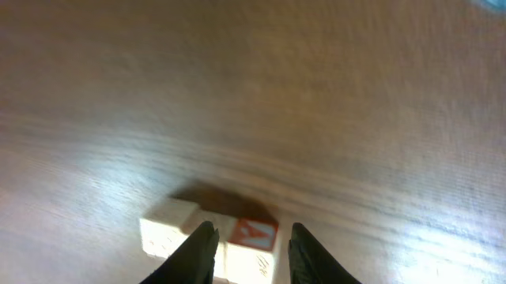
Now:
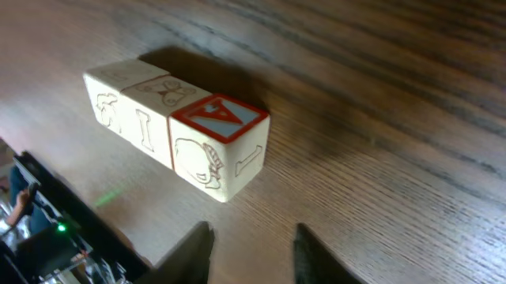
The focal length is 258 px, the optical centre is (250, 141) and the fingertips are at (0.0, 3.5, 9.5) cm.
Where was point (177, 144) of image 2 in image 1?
[235, 261]
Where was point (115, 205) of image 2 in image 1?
out of view
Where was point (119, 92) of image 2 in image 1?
[179, 228]
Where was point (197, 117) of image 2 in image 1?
[245, 238]
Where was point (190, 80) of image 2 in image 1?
[215, 208]
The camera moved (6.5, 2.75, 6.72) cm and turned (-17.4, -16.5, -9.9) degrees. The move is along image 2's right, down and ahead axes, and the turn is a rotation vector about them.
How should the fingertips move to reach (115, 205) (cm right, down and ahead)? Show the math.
In image 1: out of view, so can't triangulate
Depth by eye ≈ 29.5 cm
Right of the camera ≈ -15.7 cm
Down from the camera ≈ 7.5 cm
From the fingertips = (right, down, depth) - fingertips = (-15.7, 7.5, 29.5) - (0.0, 3.5, 9.5) = (-15.7, 4.0, 20.0) cm
Between the fingers? no
